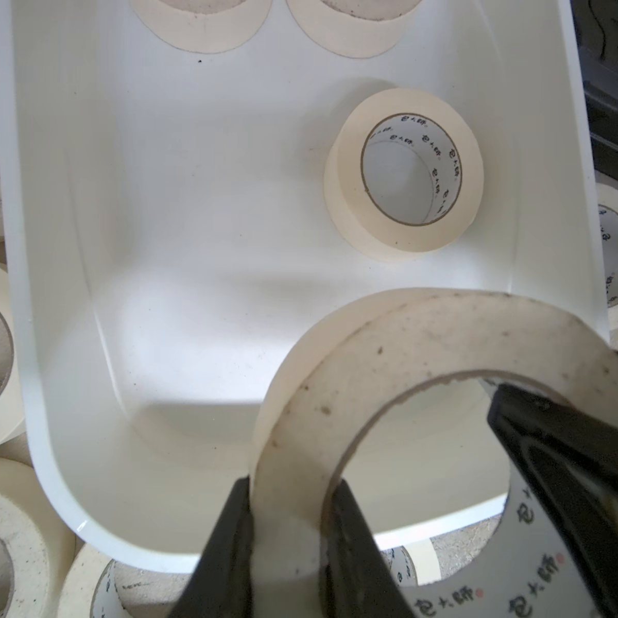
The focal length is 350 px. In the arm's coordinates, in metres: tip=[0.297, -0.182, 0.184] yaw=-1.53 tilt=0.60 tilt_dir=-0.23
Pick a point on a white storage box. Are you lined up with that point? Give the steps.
White storage box: pixel (203, 213)
Spot straight below the gripper: (293, 499)
Error right in the image ≈ -0.039 m
Error up in the image ≈ 0.132 m
Image right, in the arm's axes = (cos(yaw), sin(yaw)) = (cos(-1.53), sin(-1.53)) = (0.041, -0.999)
Image up, in the arm's axes = (-sin(yaw), cos(yaw)) = (0.999, 0.041)
Move = error right × image right + error up × image up = -0.039 × (0.041, -0.999) + 0.132 × (0.999, 0.041) = (0.130, 0.044) m
Target = tip + move = (0.297, -0.182) + (0.130, 0.044) = (0.427, -0.138) m
Distance to move = √(0.130² + 0.044²) = 0.137 m
Lined up (within 0.02 m)? 0.137 ≥ 0.02, so no
